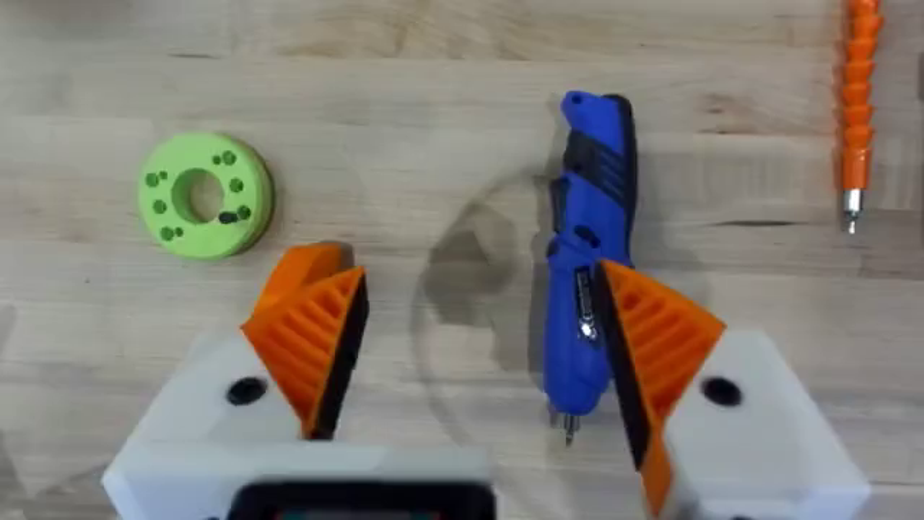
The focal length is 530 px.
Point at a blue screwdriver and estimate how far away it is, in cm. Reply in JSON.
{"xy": [595, 188], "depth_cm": 32.6}
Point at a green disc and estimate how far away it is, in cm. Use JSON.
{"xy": [194, 156], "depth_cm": 36.2}
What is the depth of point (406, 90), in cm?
36.9
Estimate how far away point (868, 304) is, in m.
0.355
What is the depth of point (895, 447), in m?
0.359
